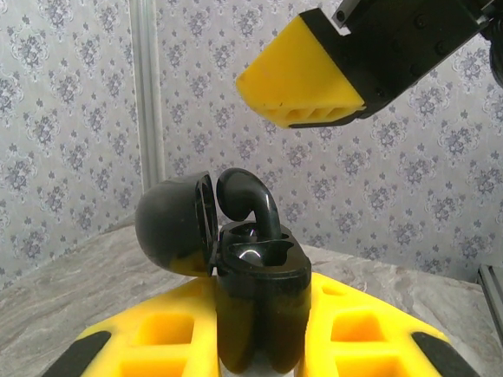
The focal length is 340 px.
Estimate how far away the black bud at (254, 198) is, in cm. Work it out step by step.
Physical size ≈ 1.2 cm
Edges: (240, 221), (264, 184)
Apparent size = √((264 − 240)² + (221 − 184)²) = 44 px
Depth = focal length × physical size ÷ apparent size = 340 × 1.2 ÷ 44 = 9.3 cm
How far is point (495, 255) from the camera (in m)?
0.616
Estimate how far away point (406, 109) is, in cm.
60.8
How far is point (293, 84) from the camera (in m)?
0.157
